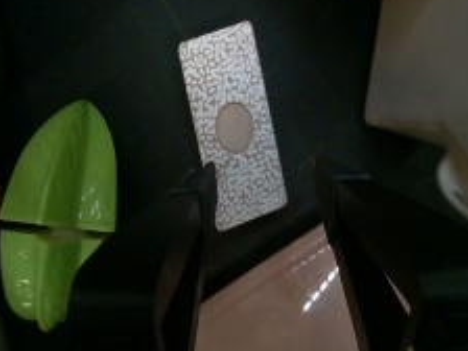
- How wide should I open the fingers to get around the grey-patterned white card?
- 0.034 m.
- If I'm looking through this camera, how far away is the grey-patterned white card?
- 0.154 m.
